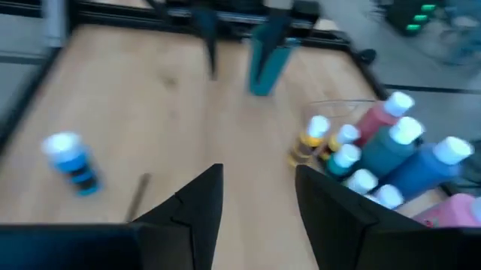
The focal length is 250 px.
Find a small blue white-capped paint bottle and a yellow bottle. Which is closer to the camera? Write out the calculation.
Small blue white-capped paint bottle: at (64, 149), depth: about 26.1 cm
Yellow bottle: at (310, 139), depth: about 36.5 cm
Compare the depths: 26.1 < 36.5
Answer: small blue white-capped paint bottle
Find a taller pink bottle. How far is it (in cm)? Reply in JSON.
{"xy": [388, 111], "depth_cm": 33.0}
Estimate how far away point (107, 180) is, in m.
0.347
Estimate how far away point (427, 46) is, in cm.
297.7
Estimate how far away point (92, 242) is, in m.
0.034
